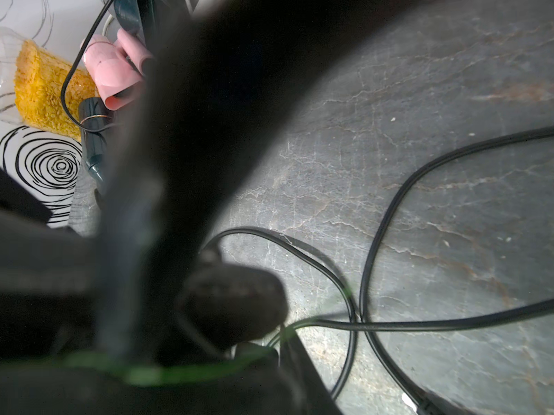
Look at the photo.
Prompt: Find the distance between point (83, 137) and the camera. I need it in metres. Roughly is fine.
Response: 0.34 metres

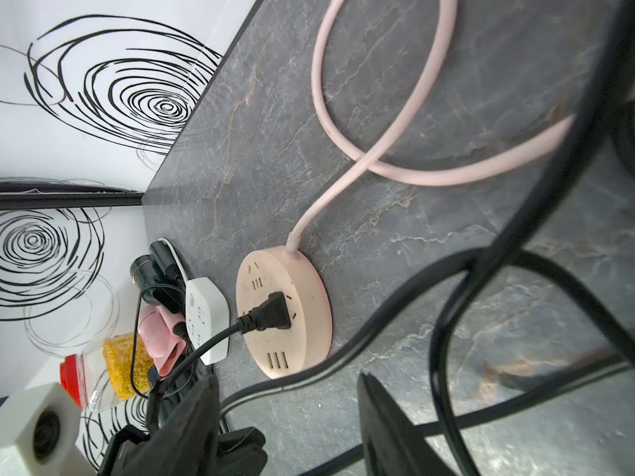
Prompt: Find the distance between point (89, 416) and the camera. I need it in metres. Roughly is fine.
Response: 0.61 metres

